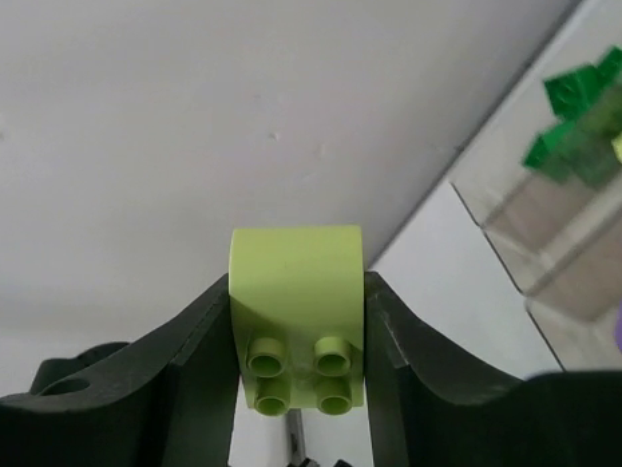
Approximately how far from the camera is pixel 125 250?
0.66 metres

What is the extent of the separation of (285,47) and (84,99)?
218 mm

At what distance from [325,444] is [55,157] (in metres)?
0.43

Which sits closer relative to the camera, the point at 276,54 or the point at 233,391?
the point at 233,391

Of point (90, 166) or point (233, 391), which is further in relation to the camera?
point (90, 166)

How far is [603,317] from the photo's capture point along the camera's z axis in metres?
0.34

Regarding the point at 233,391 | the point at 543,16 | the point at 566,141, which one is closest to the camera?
the point at 233,391

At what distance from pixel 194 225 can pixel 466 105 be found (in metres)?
0.36

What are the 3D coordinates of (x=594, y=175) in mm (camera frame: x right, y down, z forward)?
(203, -41, 370)

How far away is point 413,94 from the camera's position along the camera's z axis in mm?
607

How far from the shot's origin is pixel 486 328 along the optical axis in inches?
17.02

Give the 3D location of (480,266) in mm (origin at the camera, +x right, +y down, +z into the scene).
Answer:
(150, 29, 465)

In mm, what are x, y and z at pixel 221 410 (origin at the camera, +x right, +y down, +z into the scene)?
(-18, 36, 109)

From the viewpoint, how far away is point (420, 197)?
0.69m

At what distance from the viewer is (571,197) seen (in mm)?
380

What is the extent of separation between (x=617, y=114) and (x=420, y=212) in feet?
0.86

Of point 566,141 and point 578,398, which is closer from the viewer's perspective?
point 578,398

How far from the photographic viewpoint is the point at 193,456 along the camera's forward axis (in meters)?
0.09

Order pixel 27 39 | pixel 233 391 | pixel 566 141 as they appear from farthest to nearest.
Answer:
1. pixel 27 39
2. pixel 566 141
3. pixel 233 391

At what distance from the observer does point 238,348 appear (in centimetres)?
12.9

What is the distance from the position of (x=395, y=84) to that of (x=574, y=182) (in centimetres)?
27.8

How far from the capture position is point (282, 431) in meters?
0.66

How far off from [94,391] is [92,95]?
1.793 ft
